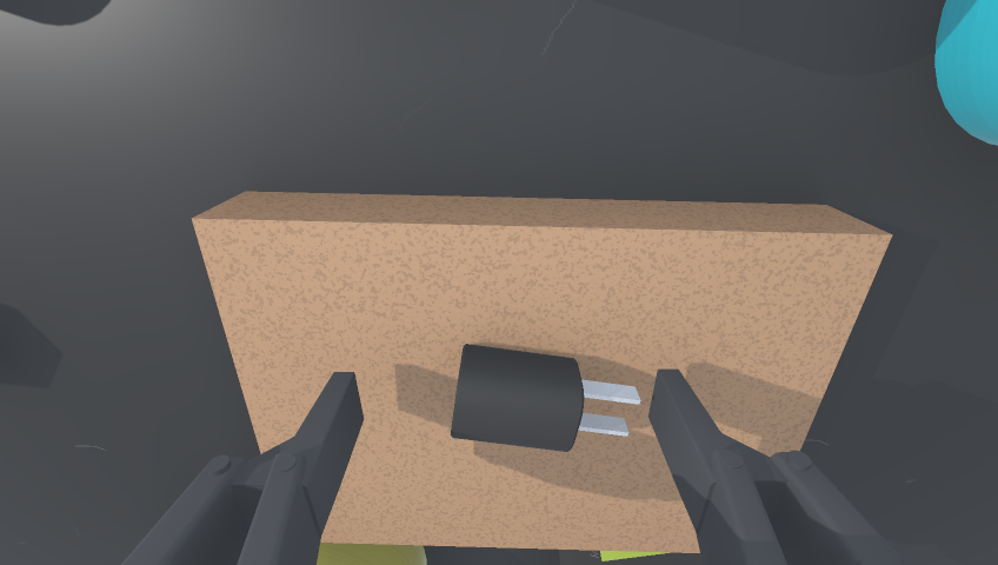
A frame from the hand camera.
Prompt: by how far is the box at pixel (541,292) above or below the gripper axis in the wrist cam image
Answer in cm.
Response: 3.0 up

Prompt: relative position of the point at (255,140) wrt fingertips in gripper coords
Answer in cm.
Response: 8.1 left / 6.7 up / 4.5 forward

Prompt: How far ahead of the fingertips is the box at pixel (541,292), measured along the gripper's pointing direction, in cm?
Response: 1.1

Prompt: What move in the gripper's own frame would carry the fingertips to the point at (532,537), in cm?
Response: 1.2 right / 8.3 down / 0.8 forward

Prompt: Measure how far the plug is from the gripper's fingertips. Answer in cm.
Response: 1.7

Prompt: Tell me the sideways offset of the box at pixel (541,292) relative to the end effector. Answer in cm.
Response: 1.1 right

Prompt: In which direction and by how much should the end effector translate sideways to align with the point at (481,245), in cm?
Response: 0.7 left

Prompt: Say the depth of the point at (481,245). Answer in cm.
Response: 12.8

